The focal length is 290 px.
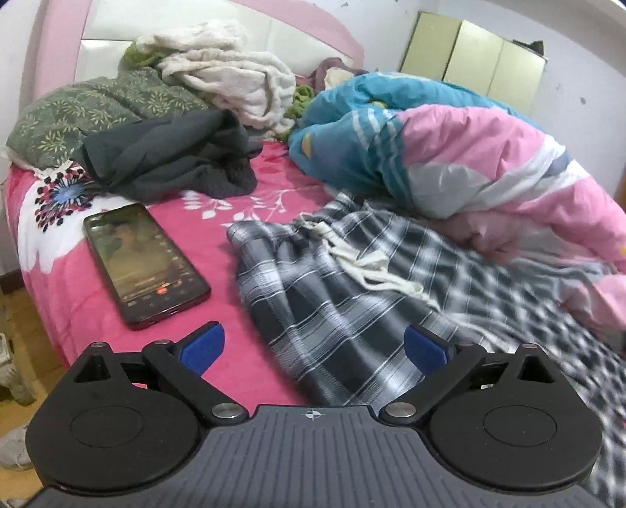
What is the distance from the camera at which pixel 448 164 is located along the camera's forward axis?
406 mm

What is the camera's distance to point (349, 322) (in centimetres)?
21.9

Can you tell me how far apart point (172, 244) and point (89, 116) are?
36.0 centimetres

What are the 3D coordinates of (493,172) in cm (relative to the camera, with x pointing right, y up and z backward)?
(28.0, 13.3, -38.5)

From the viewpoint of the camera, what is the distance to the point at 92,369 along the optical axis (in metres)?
0.071

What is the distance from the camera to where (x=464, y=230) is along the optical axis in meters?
0.455

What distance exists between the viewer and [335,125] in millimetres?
422

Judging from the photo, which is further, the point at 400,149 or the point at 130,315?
the point at 400,149

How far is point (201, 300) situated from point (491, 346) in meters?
0.274

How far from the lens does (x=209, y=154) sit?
36.2 cm

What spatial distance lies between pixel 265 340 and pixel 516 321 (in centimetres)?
34.8

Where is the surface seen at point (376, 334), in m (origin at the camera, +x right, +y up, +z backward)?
(0.048, -0.060, -0.220)

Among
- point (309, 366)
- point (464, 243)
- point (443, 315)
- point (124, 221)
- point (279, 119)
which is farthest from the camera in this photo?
point (279, 119)

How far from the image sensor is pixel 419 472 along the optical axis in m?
0.042

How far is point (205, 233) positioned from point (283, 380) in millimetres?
181

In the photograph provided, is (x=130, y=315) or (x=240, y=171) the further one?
(x=240, y=171)

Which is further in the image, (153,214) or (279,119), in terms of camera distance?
(279,119)

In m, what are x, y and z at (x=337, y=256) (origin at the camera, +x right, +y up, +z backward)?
(0.023, 0.001, -0.295)

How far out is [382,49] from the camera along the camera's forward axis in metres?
1.519

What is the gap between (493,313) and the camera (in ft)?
1.047

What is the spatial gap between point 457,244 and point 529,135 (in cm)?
24.6

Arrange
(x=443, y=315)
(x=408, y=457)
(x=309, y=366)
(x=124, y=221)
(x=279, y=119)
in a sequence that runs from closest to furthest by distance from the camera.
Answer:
(x=408, y=457)
(x=309, y=366)
(x=124, y=221)
(x=443, y=315)
(x=279, y=119)

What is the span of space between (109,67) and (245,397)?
29.44 inches
